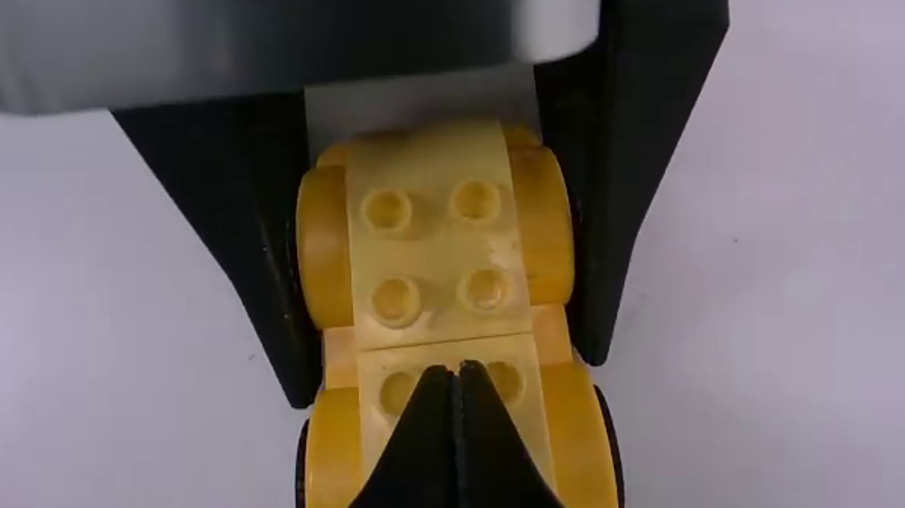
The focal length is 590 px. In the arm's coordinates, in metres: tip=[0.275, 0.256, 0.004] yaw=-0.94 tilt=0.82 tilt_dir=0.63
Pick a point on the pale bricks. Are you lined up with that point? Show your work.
Pale bricks: at (435, 263)
Spot straight below the gripper: (454, 399)
Gap right in the image ≈ -0.003 m
Gap up in the image ≈ 0.022 m
Image right, in the arm's axes = (cos(yaw), sin(yaw)) = (cos(-0.94), sin(-0.94)) = (0.590, -0.808)
Image up, in the arm's axes = (-sin(yaw), cos(yaw)) = (0.808, 0.590)
Move = gap right × image right + gap up × image up = -0.003 × (0.590, -0.808) + 0.022 × (0.808, 0.590) = (0.016, 0.015) m
Goal = tip + move = (0.275, 0.256) + (0.016, 0.015) = (0.291, 0.271) m
Length of the move = √(0.016² + 0.015²) = 0.022 m
Lined up (within 0.02 m)? 0.022 ≥ 0.02, so no
